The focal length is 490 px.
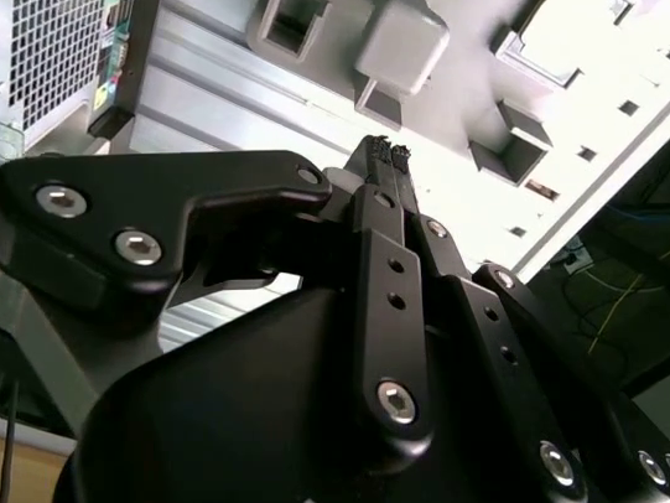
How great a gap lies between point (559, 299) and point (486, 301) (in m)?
1.573

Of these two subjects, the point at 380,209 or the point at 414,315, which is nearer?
the point at 414,315

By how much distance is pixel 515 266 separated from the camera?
1.405 ft

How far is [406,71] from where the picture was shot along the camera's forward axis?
0.189 metres

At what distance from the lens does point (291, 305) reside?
0.087 metres

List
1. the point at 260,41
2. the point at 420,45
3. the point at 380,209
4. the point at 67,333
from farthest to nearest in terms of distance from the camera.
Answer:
the point at 260,41 > the point at 420,45 > the point at 380,209 > the point at 67,333

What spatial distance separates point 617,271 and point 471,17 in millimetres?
1373

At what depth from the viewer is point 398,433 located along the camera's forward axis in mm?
64

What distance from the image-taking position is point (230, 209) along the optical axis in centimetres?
9.9

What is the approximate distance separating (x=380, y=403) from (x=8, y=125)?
210 mm

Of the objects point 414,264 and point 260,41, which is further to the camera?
point 260,41

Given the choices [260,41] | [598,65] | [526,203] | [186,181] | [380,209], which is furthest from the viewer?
[526,203]

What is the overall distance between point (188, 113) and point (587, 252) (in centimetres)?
133.2

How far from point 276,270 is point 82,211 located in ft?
0.158

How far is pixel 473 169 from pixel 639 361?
1.665 meters

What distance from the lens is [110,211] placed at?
7.8cm

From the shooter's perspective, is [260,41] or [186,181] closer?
[186,181]

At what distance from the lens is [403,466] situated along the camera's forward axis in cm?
6.6

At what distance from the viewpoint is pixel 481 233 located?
1.339 ft

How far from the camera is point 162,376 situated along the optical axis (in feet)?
0.208

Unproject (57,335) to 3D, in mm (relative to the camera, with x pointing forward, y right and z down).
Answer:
(70, -40, 12)

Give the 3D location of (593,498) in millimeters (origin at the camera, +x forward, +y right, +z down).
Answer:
(82, 45, 43)

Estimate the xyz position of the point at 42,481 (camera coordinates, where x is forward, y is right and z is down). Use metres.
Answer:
(0.957, -0.579, 0.455)
